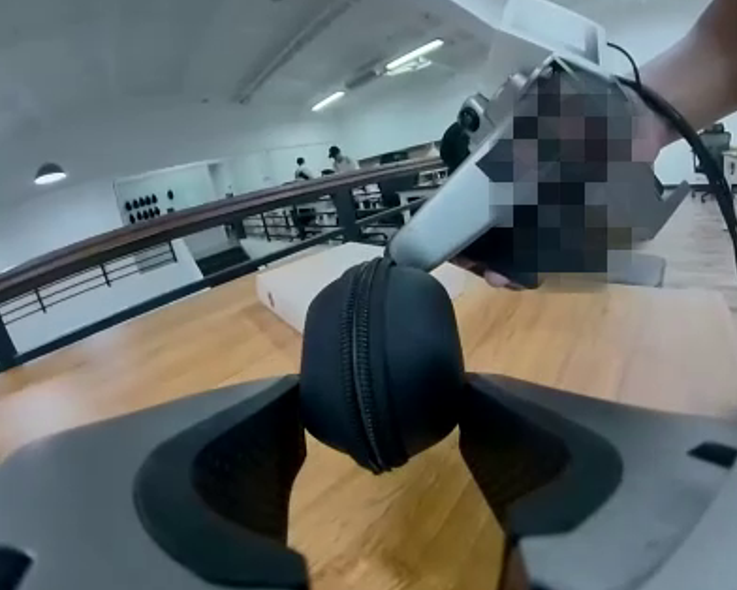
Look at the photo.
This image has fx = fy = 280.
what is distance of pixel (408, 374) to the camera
Looks like 0.10 m.

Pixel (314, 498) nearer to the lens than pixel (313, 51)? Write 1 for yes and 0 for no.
1

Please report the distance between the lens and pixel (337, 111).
It's 4.79 m away.

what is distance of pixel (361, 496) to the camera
Roughly 0.20 m from the viewpoint.

